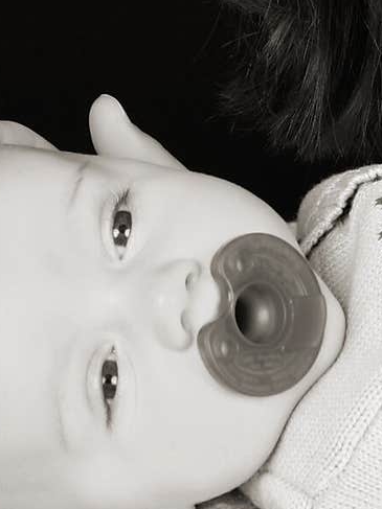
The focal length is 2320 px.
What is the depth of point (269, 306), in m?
0.61
